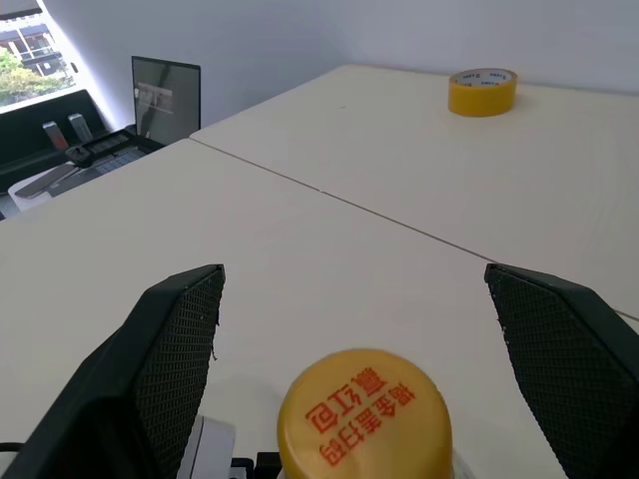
[request] Are the camera and the yellow cap separated by more than 0.06 m? Write 1 for yes and 0 for no. If something is missing from the image, reply None.
[reply] 1
[request] the depth at point x=56, y=413 in meters? Tell me briefly.
[reply] Close to 0.056 m.
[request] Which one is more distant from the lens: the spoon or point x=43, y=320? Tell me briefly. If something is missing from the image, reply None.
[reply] None
[request] How far does the camera sit from point x=18, y=413 in meters? Tell me briefly.
[reply] The depth is 0.262 m.
